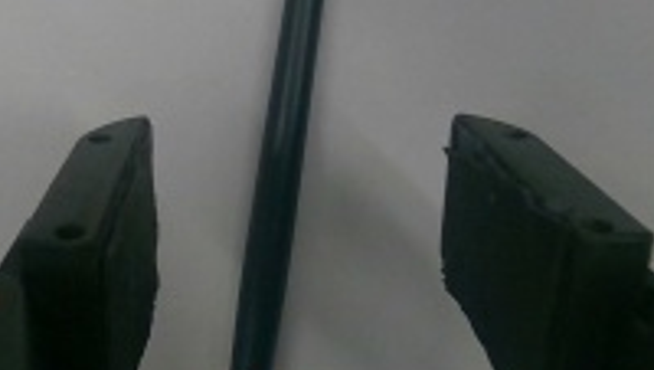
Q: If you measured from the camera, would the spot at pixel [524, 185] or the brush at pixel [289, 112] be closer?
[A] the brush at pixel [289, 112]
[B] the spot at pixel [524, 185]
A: B
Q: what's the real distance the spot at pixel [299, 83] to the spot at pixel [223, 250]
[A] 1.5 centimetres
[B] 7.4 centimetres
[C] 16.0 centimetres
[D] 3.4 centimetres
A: D
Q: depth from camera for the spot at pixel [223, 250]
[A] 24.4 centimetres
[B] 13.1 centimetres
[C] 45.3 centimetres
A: B
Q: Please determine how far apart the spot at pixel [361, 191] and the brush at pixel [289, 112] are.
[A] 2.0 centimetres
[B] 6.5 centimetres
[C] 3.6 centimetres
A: A
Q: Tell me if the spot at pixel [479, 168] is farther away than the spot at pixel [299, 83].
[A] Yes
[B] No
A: B
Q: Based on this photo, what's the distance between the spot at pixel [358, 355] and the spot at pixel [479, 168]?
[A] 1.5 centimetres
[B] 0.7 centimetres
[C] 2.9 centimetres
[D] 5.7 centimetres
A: D
